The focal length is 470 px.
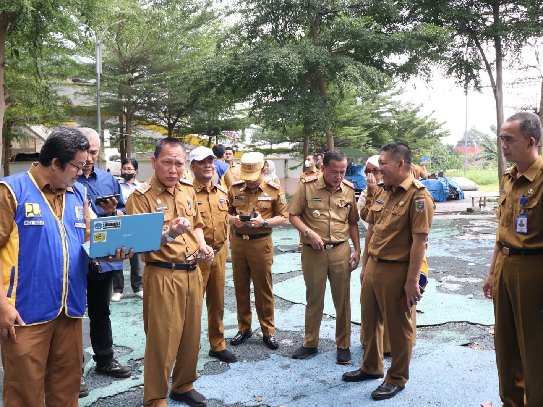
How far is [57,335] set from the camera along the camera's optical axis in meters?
2.49

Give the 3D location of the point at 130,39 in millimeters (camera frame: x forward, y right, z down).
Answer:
(18761, -5636, -6593)

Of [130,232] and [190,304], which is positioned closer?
[130,232]

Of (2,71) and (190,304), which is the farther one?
(2,71)

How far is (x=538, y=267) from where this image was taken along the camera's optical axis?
275cm

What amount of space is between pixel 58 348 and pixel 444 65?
16.2 m

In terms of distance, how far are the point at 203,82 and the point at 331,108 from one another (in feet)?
13.9

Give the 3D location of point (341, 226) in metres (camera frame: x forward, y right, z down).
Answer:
(4.15, 0.62, 0.21)

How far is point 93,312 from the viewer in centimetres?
372

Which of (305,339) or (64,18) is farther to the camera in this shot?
(64,18)

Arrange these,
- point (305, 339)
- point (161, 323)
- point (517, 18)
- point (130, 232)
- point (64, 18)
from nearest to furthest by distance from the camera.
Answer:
point (130, 232) < point (161, 323) < point (305, 339) < point (64, 18) < point (517, 18)

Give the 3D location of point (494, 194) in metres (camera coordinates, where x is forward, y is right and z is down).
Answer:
(19.53, 9.35, -0.38)

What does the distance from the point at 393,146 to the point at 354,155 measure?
16070 millimetres

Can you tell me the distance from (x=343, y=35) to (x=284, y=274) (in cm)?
1035

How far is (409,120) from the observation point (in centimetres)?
2601

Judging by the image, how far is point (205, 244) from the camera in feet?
11.0

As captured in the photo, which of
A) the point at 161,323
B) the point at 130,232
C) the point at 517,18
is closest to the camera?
the point at 130,232

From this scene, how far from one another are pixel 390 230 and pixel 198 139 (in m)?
20.6

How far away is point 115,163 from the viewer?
20.1 m

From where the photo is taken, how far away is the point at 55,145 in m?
2.38

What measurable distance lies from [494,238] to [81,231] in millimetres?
8997

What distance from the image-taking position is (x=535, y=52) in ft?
48.2

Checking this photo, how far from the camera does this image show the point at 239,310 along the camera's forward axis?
4.47 meters
